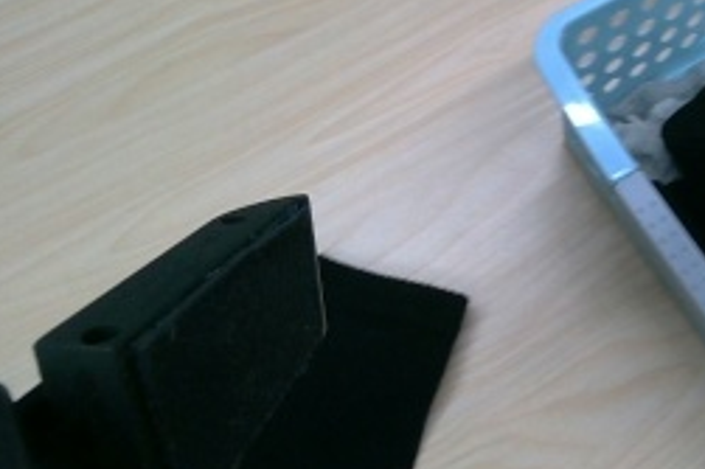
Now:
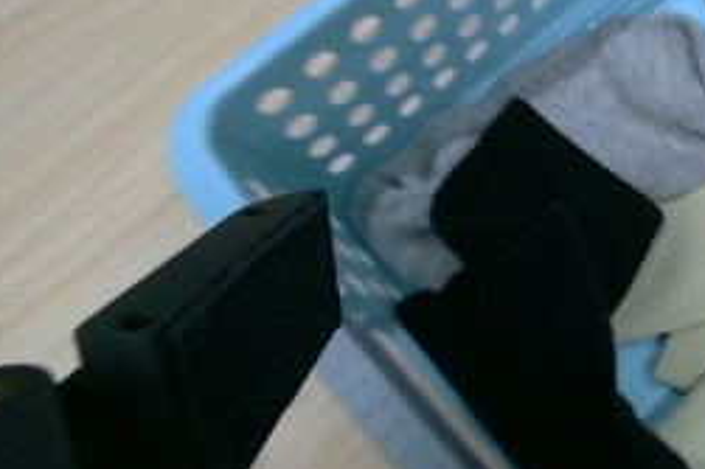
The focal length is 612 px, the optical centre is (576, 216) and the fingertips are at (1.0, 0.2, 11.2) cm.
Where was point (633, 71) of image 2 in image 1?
out of view
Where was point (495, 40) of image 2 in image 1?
[701, 36]
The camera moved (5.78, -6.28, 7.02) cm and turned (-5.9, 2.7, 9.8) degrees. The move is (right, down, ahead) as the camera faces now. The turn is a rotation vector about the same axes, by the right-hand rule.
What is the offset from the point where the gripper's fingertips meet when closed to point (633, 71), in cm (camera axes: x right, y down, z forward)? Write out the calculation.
In image 1: out of view, so can't triangulate
Estimated depth ≈ 22.6 cm
Right of the camera = (x - centre x) * depth / focal length = (633 - 576) * 22.6 / 612 = 2.1 cm
Down from the camera = (y - centre y) * depth / focal length = (71 - 216) * 22.6 / 612 = -5.4 cm
Offset = (right, down, depth) - fingertips = (2.1, -5.4, 22.6) - (1.0, 0.2, 11.2) = (1.1, -5.6, 11.4) cm
Between the fingers? no
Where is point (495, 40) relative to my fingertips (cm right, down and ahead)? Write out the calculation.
In image 1: (701, 36)
Lens distortion: small
Without the rotation = (701, 36) rotated by (5.9, -2.7, -9.8) degrees = (637, -50)
Parallax in x = 637 - 495 = 142 px
Pixels from centre = 637 - 576 = 61 px
Depth = (focal length * move right - pixels from centre * move ahead) / parallax = (612 * 5.78 - 61 * 7.02) / 142 = (3537.36 - 428.22) / 142 = 3109.14 / 142 = 21.9 cm
Right of the camera = (x - centre x) * depth / focal length = (495 - 576) * 21.9 / 612 = -2.9 cm
Down from the camera = (y - centre y) * depth / focal length = (40 - 216) * 21.9 / 612 = -6.3 cm
Offset = (right, down, depth) - fingertips = (-2.9, -6.3, 21.9) - (1.0, 0.2, 11.2) = (-3.9, -6.5, 10.7) cm
Between the fingers? no
